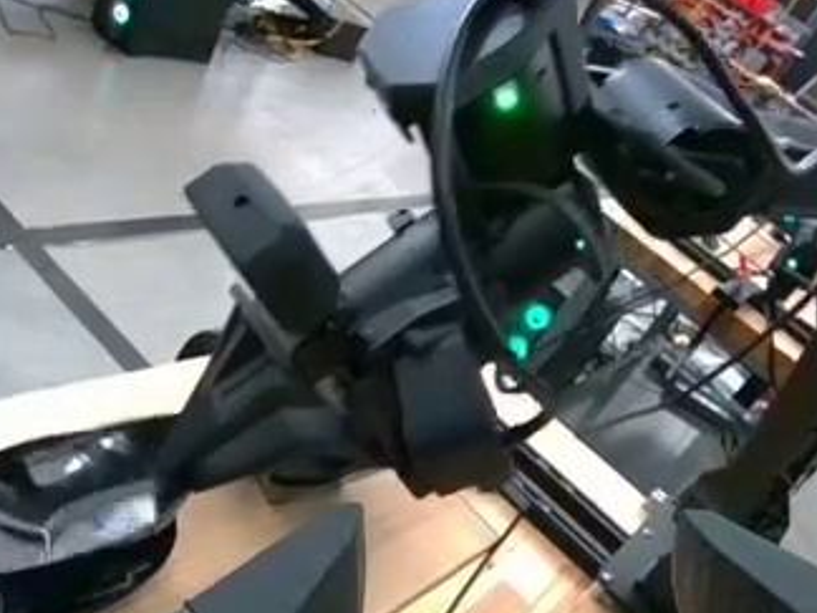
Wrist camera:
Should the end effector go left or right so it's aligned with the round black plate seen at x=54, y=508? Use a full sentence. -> Relative to the gripper, the round black plate seen at x=54, y=508 is on the left.
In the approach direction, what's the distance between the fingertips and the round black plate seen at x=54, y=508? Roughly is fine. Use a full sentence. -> The along-axis distance from the fingertips to the round black plate seen at x=54, y=508 works out to 0.22 meters.
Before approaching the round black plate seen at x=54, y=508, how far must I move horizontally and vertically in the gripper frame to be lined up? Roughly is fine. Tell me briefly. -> Move 0.19 meters to the left and 0.10 meters down.
